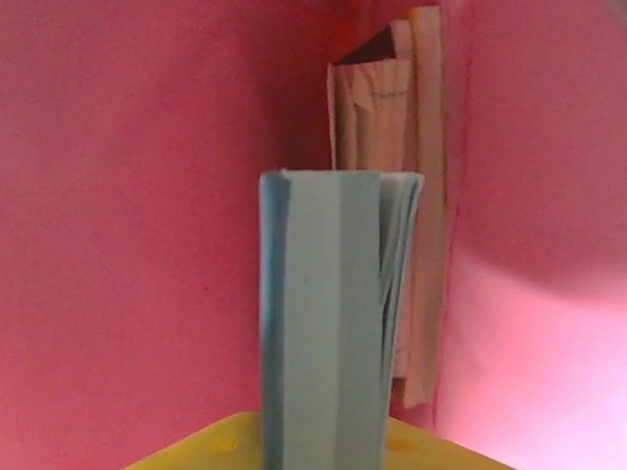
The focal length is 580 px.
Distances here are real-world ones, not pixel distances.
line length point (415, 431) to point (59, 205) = 16 centimetres
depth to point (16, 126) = 19 centimetres
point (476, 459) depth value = 7 centimetres
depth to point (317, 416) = 6 centimetres
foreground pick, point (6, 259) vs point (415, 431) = Point (415, 431)
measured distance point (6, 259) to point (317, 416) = 16 centimetres
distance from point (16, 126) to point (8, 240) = 4 centimetres
